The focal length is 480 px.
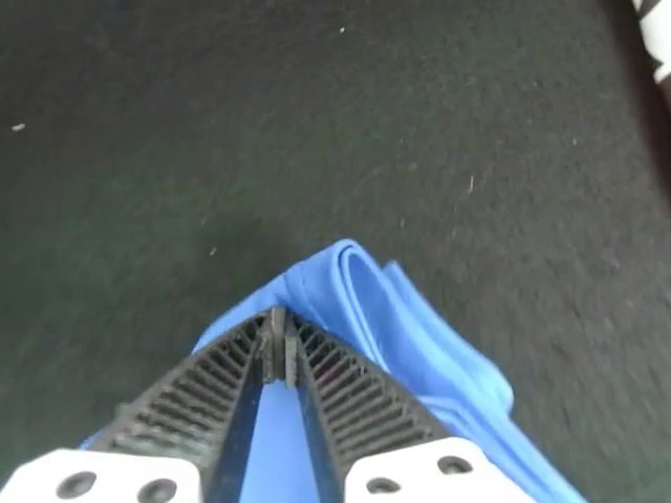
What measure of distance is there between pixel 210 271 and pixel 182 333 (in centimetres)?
1.9

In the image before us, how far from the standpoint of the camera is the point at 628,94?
0.148 meters

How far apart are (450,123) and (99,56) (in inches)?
4.50

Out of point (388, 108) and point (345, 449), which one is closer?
point (345, 449)

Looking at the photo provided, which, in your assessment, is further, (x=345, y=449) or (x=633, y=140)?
(x=633, y=140)

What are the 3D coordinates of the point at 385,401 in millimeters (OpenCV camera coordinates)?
(12, 30, 91)

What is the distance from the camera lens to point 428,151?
146 mm

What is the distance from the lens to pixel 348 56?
152 mm

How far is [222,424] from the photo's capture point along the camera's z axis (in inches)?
3.40

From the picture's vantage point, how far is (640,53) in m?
0.149

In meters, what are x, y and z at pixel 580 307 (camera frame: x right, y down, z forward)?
(0.073, 0.018, 0.137)

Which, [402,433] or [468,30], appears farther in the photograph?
[468,30]

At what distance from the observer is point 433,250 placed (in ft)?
0.462

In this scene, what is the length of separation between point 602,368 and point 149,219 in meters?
0.138

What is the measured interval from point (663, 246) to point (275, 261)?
11.3 cm

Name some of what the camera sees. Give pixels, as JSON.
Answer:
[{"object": "blue shirt", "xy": [362, 288]}]

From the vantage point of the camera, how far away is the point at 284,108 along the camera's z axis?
0.150m

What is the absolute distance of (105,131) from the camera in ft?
0.494
